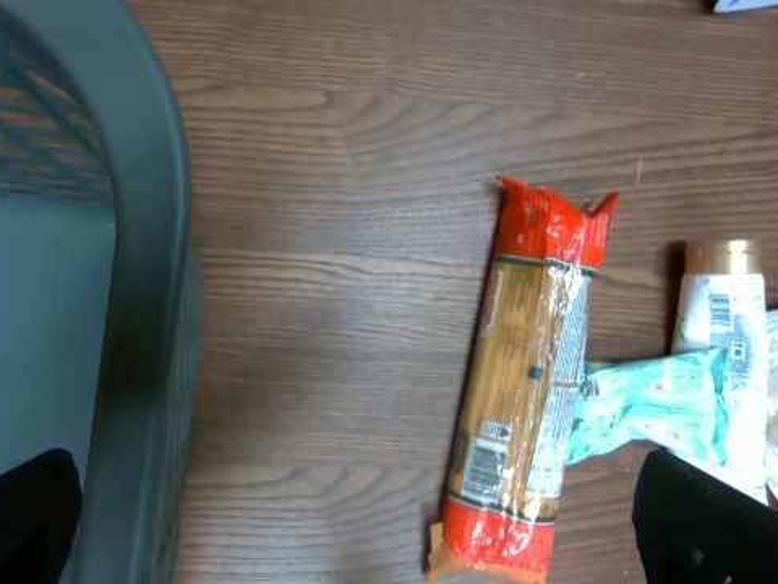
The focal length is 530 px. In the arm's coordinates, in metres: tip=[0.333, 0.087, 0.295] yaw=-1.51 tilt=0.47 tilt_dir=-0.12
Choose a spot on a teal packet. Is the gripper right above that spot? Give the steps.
Teal packet: pixel (647, 399)
Going straight down, the gripper lands at: (310, 341)
Offset right in the picture ~ 0.248 m
Offset up in the picture ~ -0.039 m
Picture right, in the arm's axes = (cos(yaw), sin(yaw)) = (cos(-1.51), sin(-1.51)) = (0.061, -0.998)
Picture up, in the arm's axes = (-sin(yaw), cos(yaw)) = (0.998, 0.061)
Move = offset right * picture right + offset up * picture up = 0.248 * (0.061, -0.998) + (-0.039) * (0.998, 0.061) = (-0.024, -0.250) m
New position = tip + move = (0.333, 0.087) + (-0.024, -0.250) = (0.309, -0.163) m
Length of the move = sqrt((-0.024)**2 + (-0.250)**2) = 0.251 m
Lined up (within 0.02 m)? 0.251 >= 0.02, so no
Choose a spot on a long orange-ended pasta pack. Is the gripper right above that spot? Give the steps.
Long orange-ended pasta pack: pixel (493, 536)
Going straight down, the gripper lands at: (310, 341)
Offset right in the picture ~ 0.132 m
Offset up in the picture ~ -0.137 m
Picture right, in the arm's axes = (cos(yaw), sin(yaw)) = (cos(-1.51), sin(-1.51)) = (0.061, -0.998)
Picture up, in the arm's axes = (-sin(yaw), cos(yaw)) = (0.998, 0.061)
Move = offset right * picture right + offset up * picture up = 0.132 * (0.061, -0.998) + (-0.137) * (0.998, 0.061) = (-0.129, -0.140) m
New position = tip + move = (0.333, 0.087) + (-0.129, -0.140) = (0.204, -0.053) m
Length of the move = sqrt((-0.129)**2 + (-0.140)**2) = 0.190 m
Lined up (within 0.02 m)? 0.190 >= 0.02, so no
